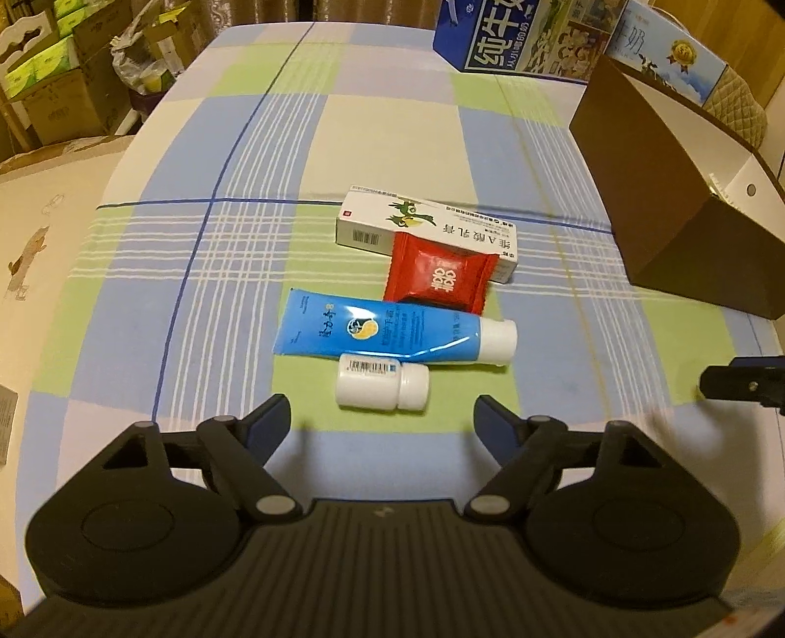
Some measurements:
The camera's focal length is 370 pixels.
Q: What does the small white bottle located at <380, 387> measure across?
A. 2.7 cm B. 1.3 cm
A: A
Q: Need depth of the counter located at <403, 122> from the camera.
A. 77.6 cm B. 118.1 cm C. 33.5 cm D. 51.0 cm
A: C
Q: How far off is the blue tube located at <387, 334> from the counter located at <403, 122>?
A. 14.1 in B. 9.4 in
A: B
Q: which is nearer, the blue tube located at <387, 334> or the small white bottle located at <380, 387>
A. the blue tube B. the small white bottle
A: B
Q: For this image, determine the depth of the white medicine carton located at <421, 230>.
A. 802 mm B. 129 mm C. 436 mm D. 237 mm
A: D
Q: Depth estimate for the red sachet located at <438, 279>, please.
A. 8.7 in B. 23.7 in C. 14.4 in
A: A
